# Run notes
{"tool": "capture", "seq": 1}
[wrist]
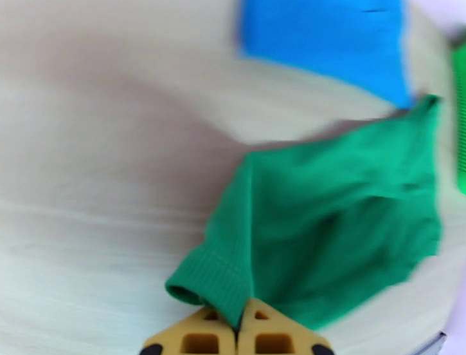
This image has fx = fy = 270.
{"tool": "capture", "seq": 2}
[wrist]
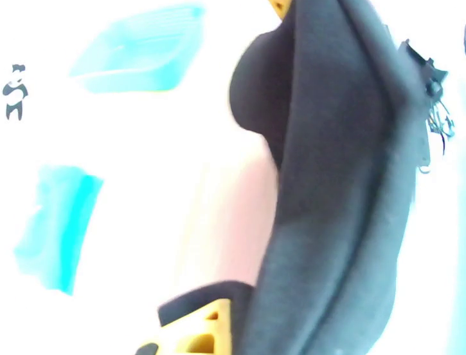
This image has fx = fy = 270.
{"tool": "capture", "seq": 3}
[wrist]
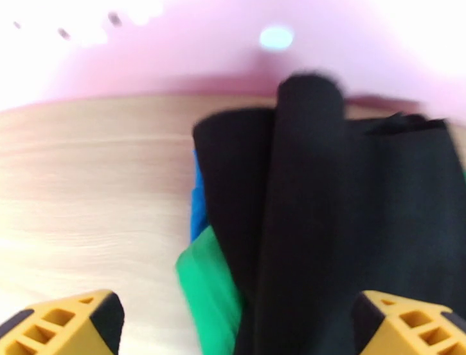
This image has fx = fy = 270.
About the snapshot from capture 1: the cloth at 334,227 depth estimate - 25.5 cm
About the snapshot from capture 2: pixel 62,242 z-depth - 39.0 cm
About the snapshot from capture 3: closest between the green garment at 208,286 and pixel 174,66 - the green garment at 208,286
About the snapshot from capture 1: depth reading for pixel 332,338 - 28.3 cm
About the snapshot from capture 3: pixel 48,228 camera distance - 18.1 cm
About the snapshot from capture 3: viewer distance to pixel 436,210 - 14.4 cm
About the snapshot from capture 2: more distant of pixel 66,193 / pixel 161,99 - pixel 161,99
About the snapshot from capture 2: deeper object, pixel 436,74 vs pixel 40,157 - pixel 40,157
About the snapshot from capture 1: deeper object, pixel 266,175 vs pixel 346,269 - pixel 346,269
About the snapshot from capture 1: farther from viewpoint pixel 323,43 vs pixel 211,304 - pixel 323,43
